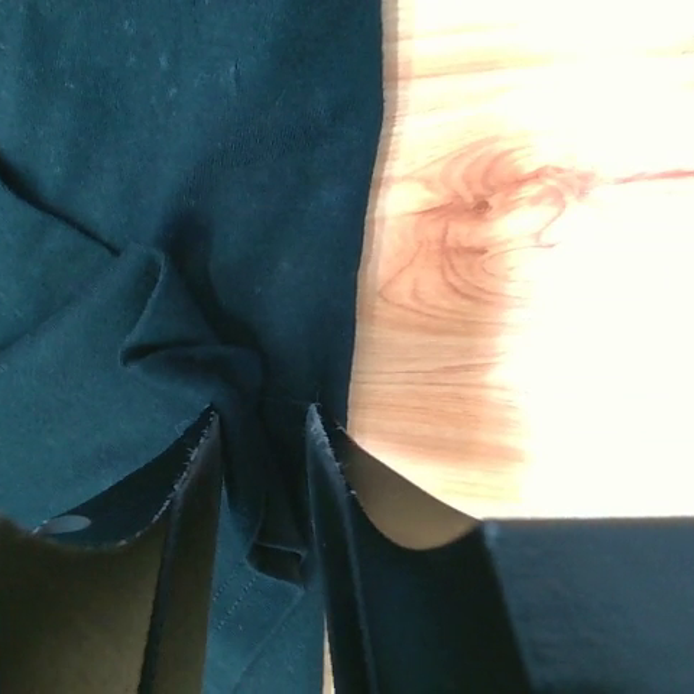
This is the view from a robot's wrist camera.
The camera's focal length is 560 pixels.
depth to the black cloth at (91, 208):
15 centimetres
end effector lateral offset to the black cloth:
Left 5 centimetres
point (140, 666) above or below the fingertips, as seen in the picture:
Below
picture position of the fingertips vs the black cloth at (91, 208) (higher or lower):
Lower
